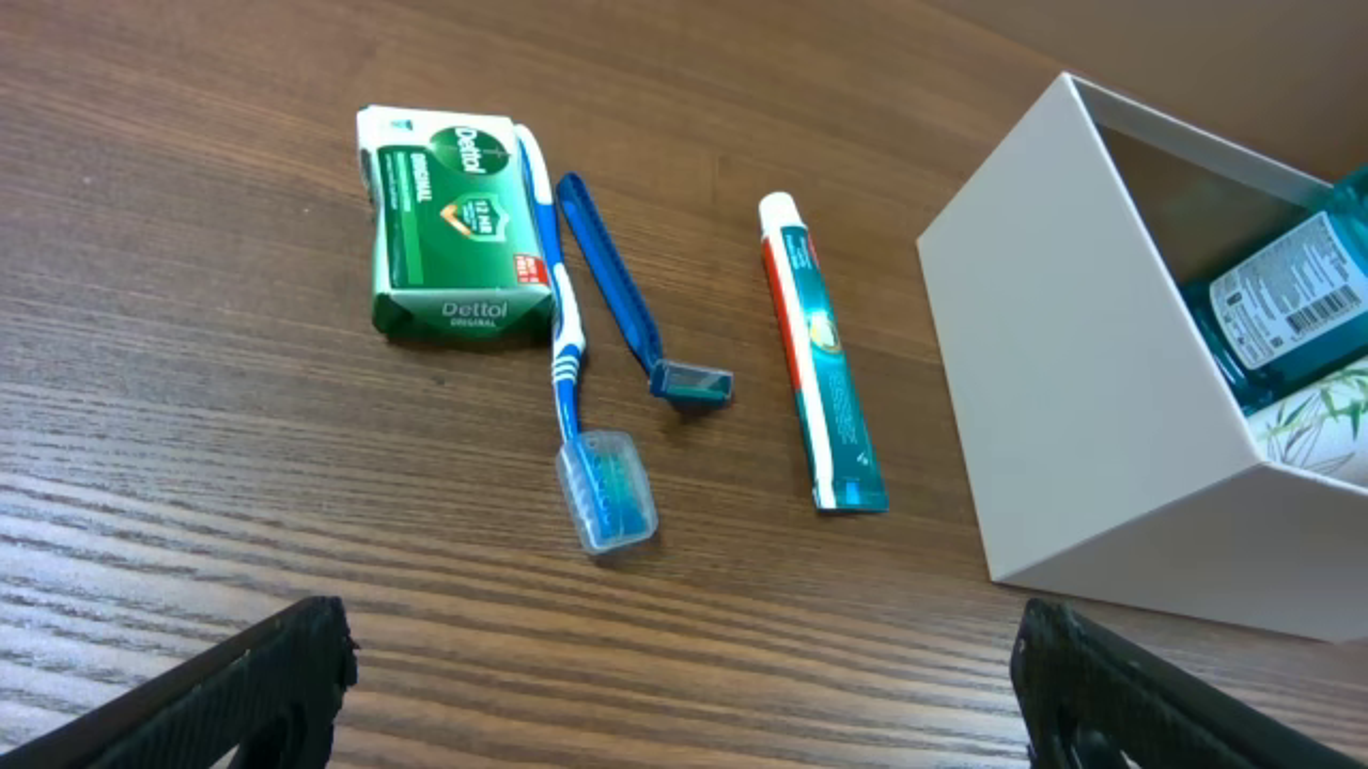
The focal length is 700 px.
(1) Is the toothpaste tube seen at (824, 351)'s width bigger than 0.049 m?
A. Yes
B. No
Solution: B
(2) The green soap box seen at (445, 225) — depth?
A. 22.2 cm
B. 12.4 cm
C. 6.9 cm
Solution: A
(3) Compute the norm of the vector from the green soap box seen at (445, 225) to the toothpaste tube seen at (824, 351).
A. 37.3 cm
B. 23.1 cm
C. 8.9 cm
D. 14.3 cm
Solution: D
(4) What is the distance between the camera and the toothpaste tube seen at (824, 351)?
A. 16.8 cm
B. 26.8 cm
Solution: B
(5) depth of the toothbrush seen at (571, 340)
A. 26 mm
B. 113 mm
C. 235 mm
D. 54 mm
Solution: C
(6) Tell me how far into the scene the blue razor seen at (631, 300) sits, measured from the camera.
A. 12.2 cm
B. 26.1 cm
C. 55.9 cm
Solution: B
